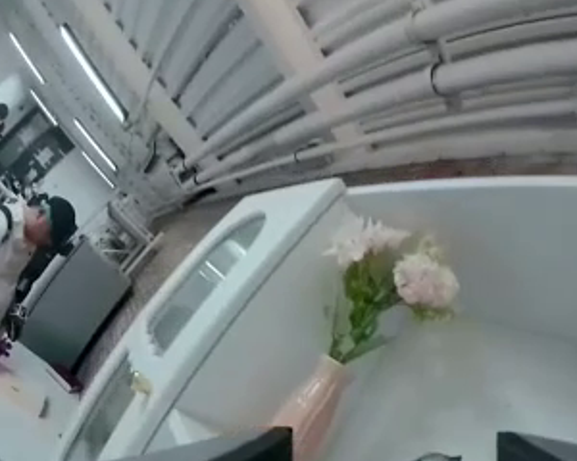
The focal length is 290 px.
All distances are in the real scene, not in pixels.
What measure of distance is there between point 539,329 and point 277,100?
1405 mm

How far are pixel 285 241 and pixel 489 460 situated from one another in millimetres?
337

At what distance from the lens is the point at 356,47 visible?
90.9 centimetres

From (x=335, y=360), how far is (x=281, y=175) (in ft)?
5.960

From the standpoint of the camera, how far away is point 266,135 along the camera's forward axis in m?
1.759

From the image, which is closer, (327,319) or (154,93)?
(327,319)

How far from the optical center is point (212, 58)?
223.9cm

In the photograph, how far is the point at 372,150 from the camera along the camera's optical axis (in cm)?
126.2

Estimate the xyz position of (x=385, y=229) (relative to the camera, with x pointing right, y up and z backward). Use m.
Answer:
(0.093, 0.003, -0.275)

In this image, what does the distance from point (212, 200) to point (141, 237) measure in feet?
3.013

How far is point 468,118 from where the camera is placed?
813 millimetres

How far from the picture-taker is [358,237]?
271 millimetres

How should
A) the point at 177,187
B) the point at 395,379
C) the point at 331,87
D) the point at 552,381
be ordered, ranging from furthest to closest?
the point at 177,187
the point at 331,87
the point at 395,379
the point at 552,381

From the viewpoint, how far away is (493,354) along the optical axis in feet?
0.906

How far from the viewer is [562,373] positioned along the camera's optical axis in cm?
20.0

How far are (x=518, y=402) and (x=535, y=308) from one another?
0.115 m

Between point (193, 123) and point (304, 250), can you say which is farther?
point (193, 123)

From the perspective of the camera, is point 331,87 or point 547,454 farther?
point 331,87

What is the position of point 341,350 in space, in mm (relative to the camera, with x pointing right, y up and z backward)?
(51, -127, -290)

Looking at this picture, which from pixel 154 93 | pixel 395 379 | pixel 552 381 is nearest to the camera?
pixel 552 381

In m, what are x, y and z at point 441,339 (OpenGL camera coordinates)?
(0.204, -0.148, -0.340)

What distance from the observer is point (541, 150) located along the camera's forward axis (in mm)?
694

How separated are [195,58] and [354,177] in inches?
74.72
